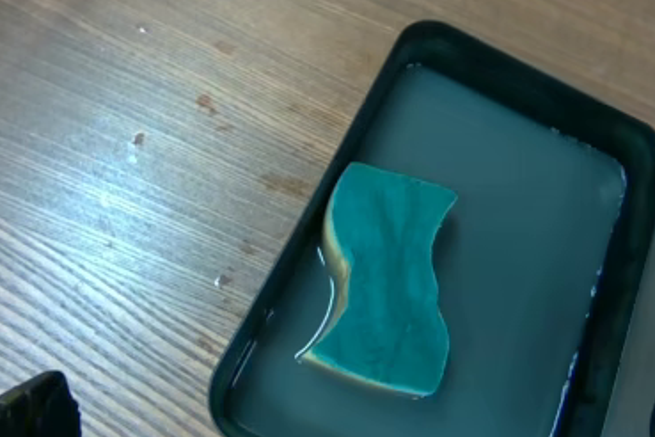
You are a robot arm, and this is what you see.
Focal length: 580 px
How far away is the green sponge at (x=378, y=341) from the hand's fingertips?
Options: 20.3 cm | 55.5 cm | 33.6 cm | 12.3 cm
20.3 cm
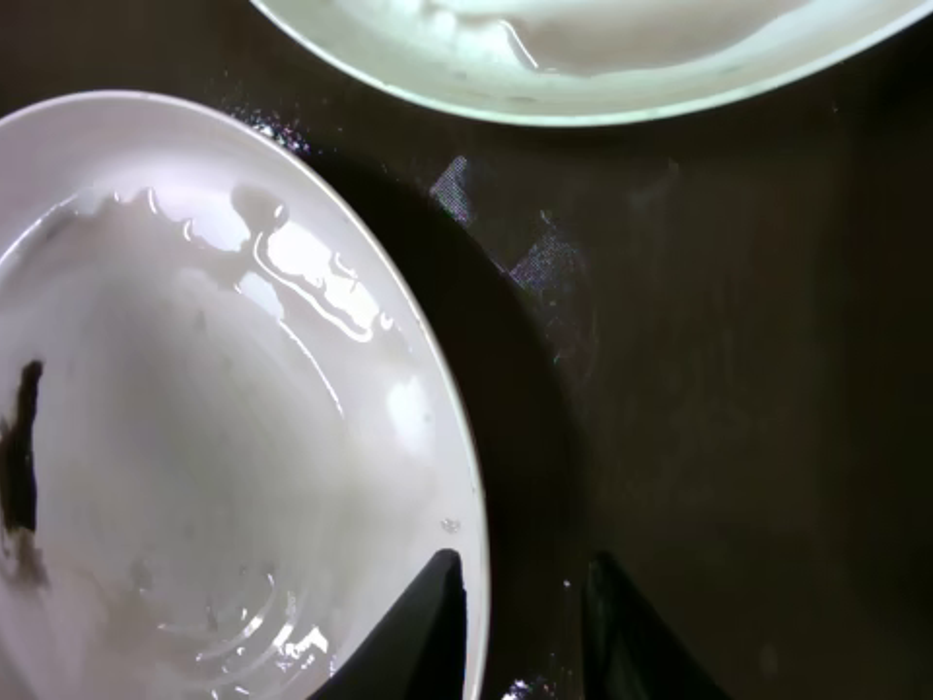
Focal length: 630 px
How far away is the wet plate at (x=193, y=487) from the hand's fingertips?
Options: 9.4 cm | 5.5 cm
9.4 cm
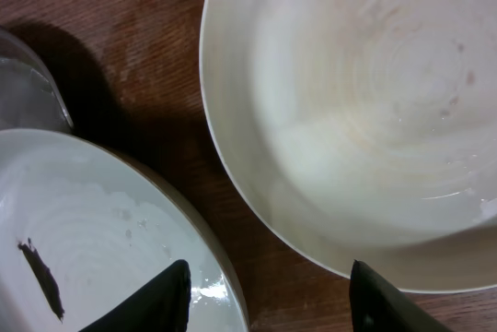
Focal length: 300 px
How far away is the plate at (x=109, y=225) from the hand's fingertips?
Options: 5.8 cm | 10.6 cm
10.6 cm
